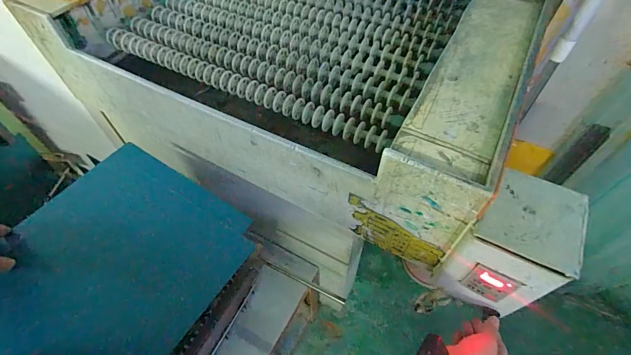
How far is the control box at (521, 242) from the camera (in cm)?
53.0
